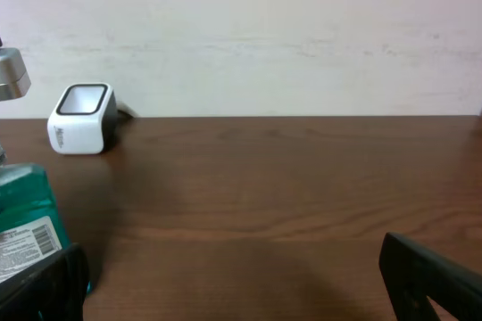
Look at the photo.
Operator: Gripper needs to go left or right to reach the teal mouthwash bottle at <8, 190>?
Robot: left
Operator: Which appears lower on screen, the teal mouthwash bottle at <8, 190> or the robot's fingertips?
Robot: the robot's fingertips
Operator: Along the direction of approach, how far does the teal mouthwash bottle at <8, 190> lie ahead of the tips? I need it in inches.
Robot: roughly 3.4 inches
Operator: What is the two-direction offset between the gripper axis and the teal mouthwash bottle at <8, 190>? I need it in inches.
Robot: left 5.5 inches, down 0.9 inches
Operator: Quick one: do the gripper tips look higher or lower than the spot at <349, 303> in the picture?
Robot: higher
